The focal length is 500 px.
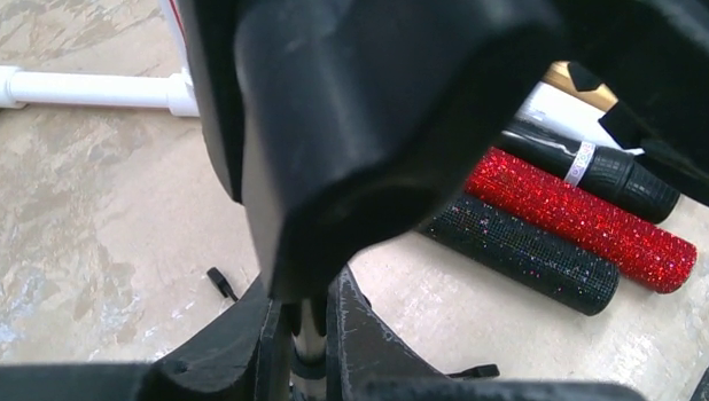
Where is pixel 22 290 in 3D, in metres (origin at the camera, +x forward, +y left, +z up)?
(0.331, 0.228, -0.062)

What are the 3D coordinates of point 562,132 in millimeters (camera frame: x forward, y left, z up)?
(378, -157, 52)

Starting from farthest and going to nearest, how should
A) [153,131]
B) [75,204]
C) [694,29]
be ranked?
[153,131], [75,204], [694,29]

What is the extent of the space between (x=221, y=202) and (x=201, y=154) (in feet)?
0.154

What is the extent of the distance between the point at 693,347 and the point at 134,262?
383 mm

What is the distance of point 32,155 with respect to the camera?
0.379m

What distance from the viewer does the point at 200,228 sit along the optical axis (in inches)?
14.07

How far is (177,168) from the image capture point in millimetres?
379

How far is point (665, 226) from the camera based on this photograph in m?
0.374

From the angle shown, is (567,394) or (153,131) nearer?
(567,394)

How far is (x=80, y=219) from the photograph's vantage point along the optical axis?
357 mm

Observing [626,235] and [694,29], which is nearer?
[694,29]

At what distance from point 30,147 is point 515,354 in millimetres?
395

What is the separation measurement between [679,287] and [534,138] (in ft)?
0.441

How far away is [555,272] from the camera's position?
318 mm

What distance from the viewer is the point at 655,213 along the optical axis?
34.4cm

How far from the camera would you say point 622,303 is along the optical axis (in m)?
0.345

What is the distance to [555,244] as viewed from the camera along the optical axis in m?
0.327

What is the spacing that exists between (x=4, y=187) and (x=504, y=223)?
369 mm

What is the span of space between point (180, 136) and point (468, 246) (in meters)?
0.239

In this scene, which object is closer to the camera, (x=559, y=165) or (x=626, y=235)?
(x=626, y=235)

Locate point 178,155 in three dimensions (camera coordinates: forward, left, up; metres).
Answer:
(0.384, 0.139, 0.036)

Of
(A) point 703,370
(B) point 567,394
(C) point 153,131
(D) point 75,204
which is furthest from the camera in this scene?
(C) point 153,131
